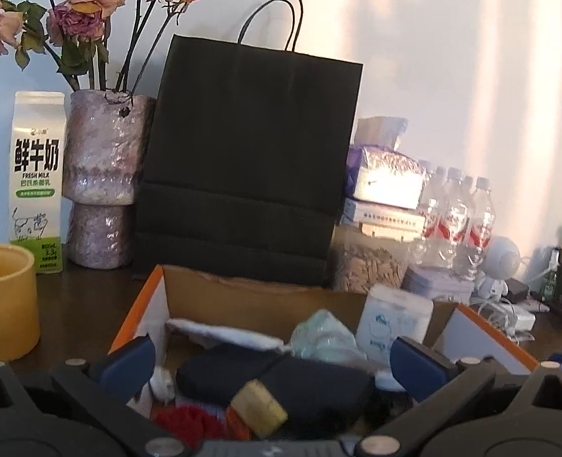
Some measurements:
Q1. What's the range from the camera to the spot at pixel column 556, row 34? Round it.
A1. 57 cm

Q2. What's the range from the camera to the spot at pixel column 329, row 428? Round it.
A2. 20 cm

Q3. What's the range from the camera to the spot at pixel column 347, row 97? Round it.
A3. 45 cm

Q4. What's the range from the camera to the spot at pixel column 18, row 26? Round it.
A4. 31 cm

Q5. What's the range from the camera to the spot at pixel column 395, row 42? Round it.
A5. 55 cm

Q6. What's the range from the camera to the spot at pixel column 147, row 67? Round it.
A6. 50 cm

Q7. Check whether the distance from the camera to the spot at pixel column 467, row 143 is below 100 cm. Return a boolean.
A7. true

